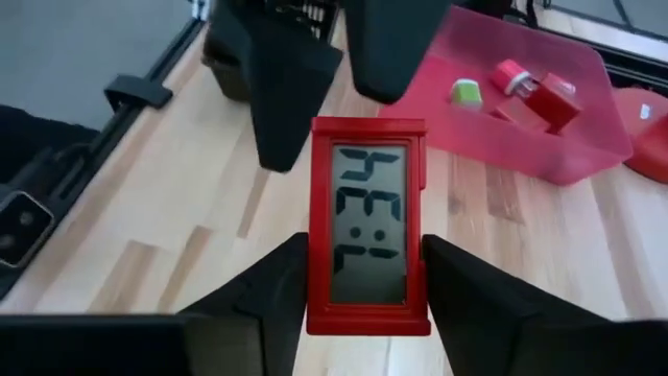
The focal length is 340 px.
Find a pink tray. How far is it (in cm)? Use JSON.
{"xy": [478, 41], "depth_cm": 45.0}
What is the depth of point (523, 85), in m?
0.430
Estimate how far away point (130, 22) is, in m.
1.652
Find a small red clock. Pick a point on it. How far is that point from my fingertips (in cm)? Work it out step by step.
Where the fingertips would meet: at (366, 247), depth ≈ 10.9 cm
Small red clock: at (367, 282), depth ≈ 9.6 cm
Forward = object depth − fingertip depth = 9.6 − 10.9 = -1.3 cm
Right of the fingertips ≈ -0.1 cm
Down from the fingertips ≈ 0.8 cm
Straight-line distance = √(forward² + right² + down²) = √((-1.3)² + (-0.1)² + 0.8²) = 1.5 cm
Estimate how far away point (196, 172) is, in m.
0.310
